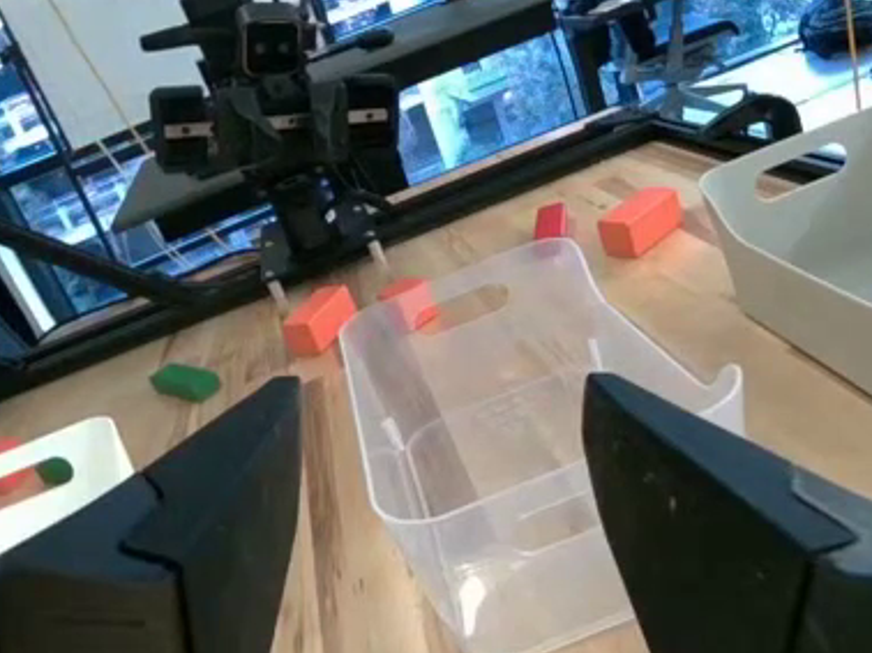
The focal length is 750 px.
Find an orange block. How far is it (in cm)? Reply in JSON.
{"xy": [647, 215], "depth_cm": 54.9}
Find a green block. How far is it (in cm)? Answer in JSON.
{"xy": [190, 381], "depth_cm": 59.8}
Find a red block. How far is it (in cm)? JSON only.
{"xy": [554, 218], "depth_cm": 64.0}
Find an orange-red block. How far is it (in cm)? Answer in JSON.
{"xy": [409, 294], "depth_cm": 43.3}
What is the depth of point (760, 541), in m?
0.065
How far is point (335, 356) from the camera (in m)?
0.575
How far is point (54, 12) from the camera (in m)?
3.193
